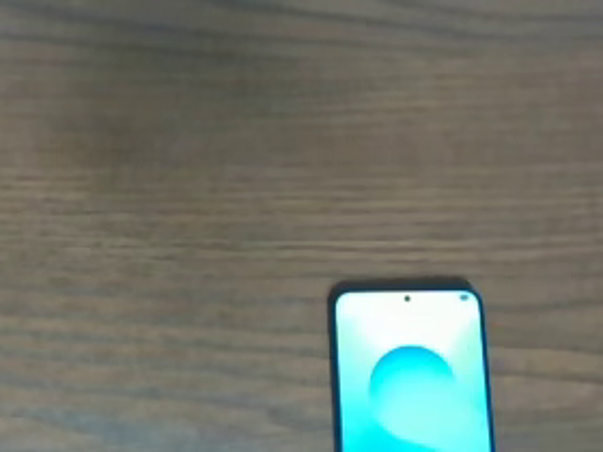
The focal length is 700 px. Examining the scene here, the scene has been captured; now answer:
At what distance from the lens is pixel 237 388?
1.100ft

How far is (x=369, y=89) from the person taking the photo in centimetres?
38.5

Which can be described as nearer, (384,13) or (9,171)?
(9,171)

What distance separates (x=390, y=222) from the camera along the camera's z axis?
37.2cm

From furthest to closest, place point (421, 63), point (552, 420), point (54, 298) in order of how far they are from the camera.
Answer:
point (421, 63) > point (552, 420) > point (54, 298)

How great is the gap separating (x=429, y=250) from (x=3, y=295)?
0.21m

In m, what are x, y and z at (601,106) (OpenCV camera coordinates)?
(0.157, -0.063, 0.415)

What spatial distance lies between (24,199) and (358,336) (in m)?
0.18

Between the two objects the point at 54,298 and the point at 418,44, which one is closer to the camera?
the point at 54,298

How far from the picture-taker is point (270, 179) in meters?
0.36

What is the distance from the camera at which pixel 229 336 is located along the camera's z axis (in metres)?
0.34

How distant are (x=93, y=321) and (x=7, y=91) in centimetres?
12.6

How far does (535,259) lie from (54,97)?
25.9cm

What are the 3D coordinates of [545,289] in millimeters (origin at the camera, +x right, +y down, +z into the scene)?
(121, 33, 384)

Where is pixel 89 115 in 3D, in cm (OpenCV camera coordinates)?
(-10.8, -5.7, 34.6)

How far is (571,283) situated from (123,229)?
9.05 inches

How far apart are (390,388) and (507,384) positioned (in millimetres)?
63

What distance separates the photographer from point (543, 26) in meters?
0.42

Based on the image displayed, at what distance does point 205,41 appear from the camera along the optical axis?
0.37 meters

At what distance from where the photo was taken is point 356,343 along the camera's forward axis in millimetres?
345

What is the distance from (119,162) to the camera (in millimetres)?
344

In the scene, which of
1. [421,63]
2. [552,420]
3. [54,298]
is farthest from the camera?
[421,63]

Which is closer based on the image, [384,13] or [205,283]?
[205,283]
